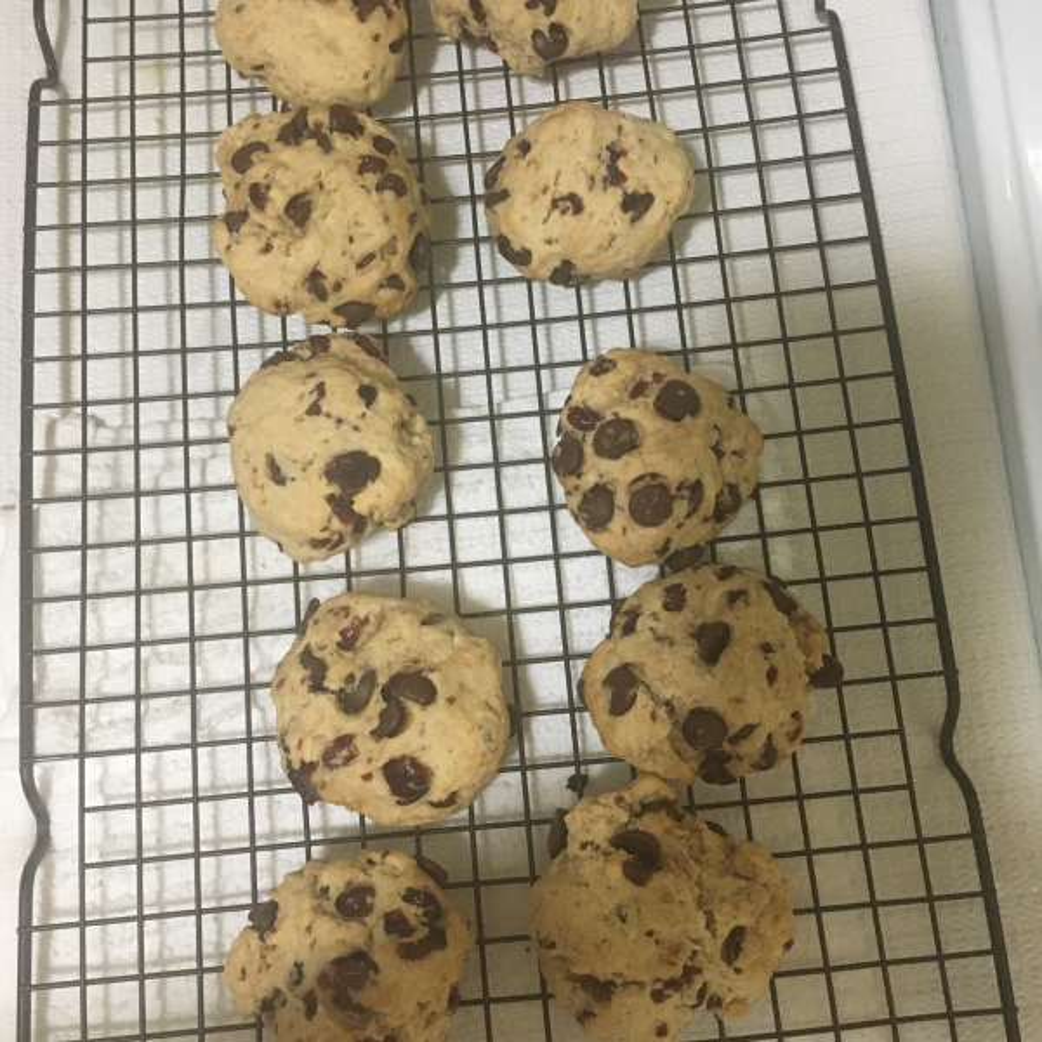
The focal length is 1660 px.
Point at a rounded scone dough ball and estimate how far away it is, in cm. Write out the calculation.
Position in the image: (653, 917)
Edges: (549, 869), (771, 969)
Size in the image = √((771 - 549)² + (969 - 869)²) = 243 px
Real size ≈ 6.4 cm
Depth = focal length · real size / size in the image = 1660 · 6.4 / 243 = 43.7 cm
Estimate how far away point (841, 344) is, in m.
0.508
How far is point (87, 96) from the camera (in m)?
0.532
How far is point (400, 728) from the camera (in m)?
0.441
